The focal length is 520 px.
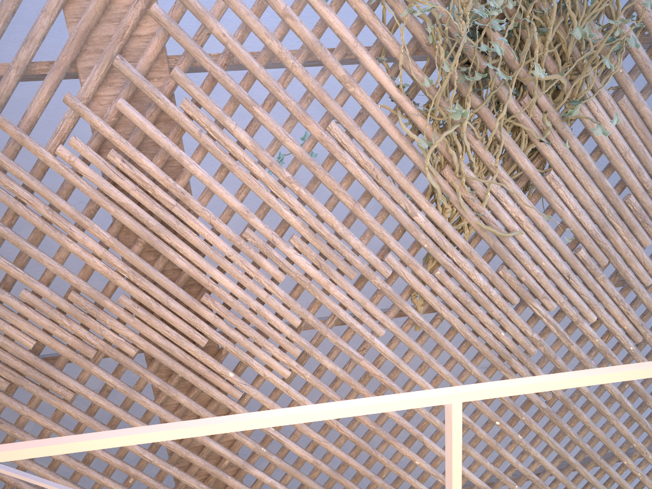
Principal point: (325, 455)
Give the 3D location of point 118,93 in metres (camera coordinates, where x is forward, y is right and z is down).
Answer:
(1.46, -0.58, -1.01)

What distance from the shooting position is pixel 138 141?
4.96 feet

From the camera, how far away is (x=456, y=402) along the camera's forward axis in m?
0.39

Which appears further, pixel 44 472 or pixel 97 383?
pixel 97 383

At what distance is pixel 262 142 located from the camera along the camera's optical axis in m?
2.81

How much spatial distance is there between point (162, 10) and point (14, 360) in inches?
41.0

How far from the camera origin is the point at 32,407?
1.71m

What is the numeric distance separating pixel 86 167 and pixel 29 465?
93 centimetres

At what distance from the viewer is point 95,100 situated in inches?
58.1

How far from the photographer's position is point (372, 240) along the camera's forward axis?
307cm

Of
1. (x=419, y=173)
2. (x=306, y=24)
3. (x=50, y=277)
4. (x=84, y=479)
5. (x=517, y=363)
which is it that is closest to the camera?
(x=50, y=277)

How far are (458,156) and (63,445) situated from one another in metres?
1.71

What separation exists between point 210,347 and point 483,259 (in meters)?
1.02

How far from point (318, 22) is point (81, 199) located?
6.07 feet

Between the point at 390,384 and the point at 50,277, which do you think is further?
the point at 390,384

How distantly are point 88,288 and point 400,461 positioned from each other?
8.13 feet

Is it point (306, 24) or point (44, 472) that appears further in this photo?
point (306, 24)

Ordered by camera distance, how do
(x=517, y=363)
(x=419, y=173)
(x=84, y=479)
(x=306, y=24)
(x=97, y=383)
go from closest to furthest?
(x=419, y=173)
(x=517, y=363)
(x=306, y=24)
(x=97, y=383)
(x=84, y=479)

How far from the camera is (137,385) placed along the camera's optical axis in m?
1.76

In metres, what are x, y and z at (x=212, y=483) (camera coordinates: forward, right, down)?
(1.95, -0.42, 0.11)

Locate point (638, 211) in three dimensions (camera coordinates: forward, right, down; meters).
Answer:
(1.86, 1.11, -0.87)

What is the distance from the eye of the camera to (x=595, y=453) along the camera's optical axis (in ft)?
7.31

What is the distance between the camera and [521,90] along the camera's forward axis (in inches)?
64.8
